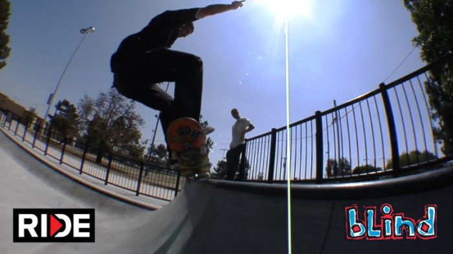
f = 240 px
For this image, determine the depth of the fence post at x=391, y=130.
About 267.7 cm from the camera.
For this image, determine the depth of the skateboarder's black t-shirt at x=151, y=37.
About 158.0 cm from the camera.
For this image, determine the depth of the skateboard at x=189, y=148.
About 151.6 cm from the camera.
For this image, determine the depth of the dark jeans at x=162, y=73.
About 161.6 cm from the camera.
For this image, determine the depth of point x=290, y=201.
About 98.0 cm from the camera.
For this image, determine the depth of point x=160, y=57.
About 156.2 cm from the camera.
